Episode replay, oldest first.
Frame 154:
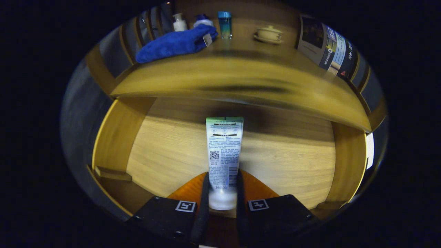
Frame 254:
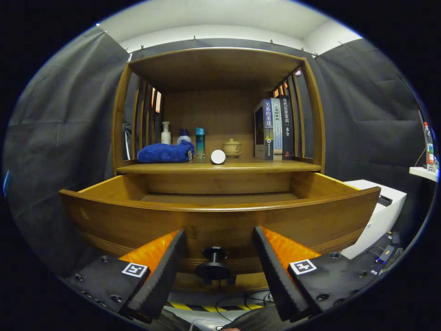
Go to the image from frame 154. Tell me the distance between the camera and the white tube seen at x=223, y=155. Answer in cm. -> 12.0 centimetres.
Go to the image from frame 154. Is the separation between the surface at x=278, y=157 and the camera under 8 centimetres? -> Nope.
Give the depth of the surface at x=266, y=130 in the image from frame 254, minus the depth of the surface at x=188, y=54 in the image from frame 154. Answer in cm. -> 32.0 centimetres.
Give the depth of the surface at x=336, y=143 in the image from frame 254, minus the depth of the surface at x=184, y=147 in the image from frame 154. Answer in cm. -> 64.9 centimetres.
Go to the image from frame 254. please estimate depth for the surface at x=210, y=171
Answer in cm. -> 35.1 centimetres.
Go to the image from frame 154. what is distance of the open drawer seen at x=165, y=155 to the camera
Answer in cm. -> 22.2 centimetres.
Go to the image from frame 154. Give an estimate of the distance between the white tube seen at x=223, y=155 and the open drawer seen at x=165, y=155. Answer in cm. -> 16.8 centimetres.
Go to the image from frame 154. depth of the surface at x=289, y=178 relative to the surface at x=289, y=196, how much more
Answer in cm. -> 12.0 centimetres.
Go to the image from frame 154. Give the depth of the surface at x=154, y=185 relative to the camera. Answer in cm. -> 18.9 centimetres.
